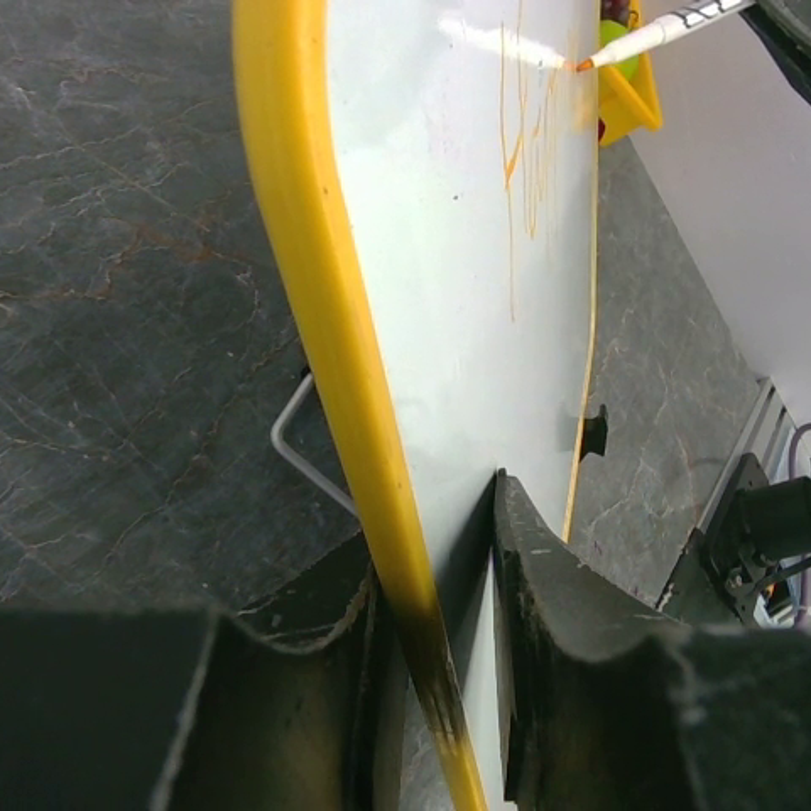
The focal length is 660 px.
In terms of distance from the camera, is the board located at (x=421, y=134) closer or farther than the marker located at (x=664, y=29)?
closer
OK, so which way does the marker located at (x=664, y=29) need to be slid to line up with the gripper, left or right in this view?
left
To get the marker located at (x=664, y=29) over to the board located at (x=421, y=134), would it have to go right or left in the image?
left
